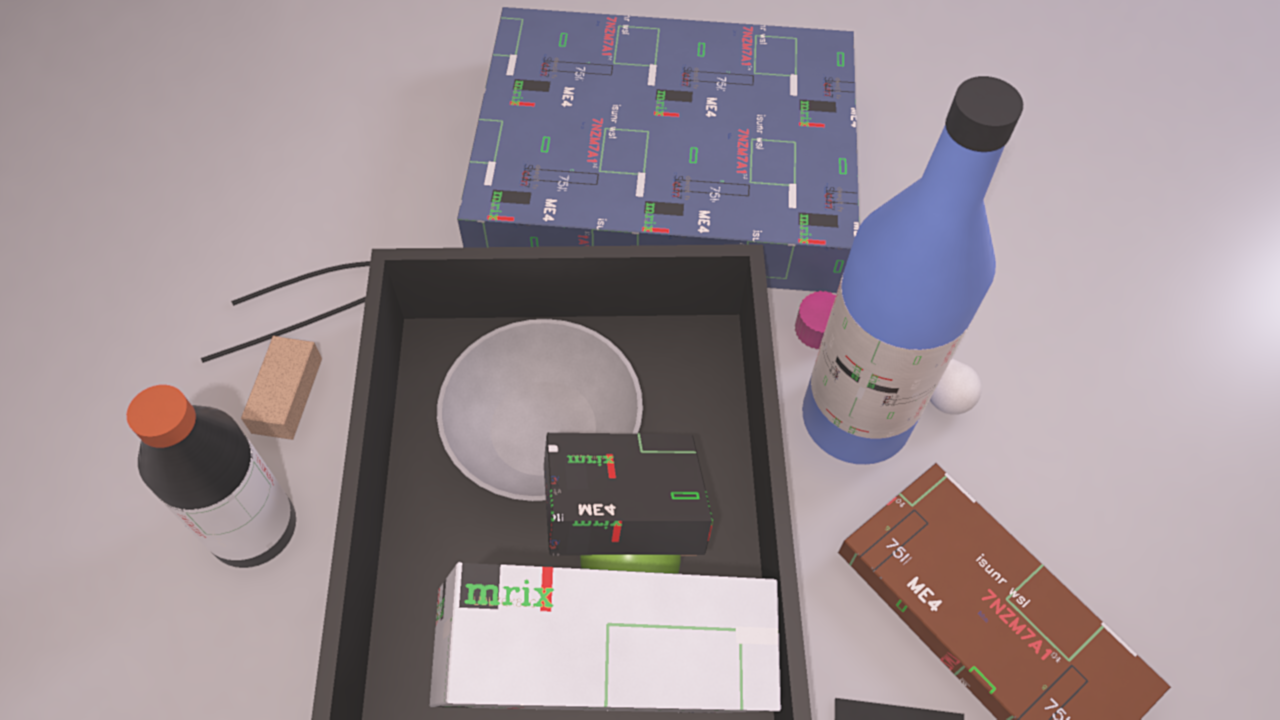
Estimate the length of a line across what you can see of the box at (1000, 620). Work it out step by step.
Real span ≈ 8.8 cm
Endpoints: (952, 672), (1048, 570)
Span in the image = √((1048 − 952)² + (672 − 570)²) = 140 px
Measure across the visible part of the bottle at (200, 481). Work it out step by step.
Real span ≈ 5.6 cm
Endpoints: (170, 510), (246, 437)
Span in the image = √((246 − 170)² + (510 − 437)²) = 105 px
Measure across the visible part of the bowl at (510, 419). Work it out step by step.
Real span ≈ 13.0 cm
Endpoints: (454, 461), (613, 345)
Span in the image = √((613 − 454)² + (461 − 345)²) = 197 px
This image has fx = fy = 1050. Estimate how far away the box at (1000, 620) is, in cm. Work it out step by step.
Depth = focal length × real span ÷ span in the image = 1050 × 8.8 ÷ 140 = 66.0 cm
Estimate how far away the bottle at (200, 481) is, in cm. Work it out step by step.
Depth = focal length × real span ÷ span in the image = 1050 × 5.6 ÷ 105 = 56.0 cm
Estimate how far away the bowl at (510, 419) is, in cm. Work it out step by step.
Depth = focal length × real span ÷ span in the image = 1050 × 13.0 ÷ 197 = 69.3 cm
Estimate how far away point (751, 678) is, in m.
0.511
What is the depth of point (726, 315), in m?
0.759
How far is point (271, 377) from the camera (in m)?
0.703
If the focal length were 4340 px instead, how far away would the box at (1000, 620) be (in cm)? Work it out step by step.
Depth = focal length × real span ÷ span in the image = 4340 × 8.8 ÷ 140 = 272.8 cm
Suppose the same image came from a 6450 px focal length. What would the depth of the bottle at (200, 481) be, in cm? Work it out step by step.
Depth = focal length × real span ÷ span in the image = 6450 × 5.6 ÷ 105 = 344.0 cm
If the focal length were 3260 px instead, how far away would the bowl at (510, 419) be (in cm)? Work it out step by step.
Depth = focal length × real span ÷ span in the image = 3260 × 13.0 ÷ 197 = 215.1 cm
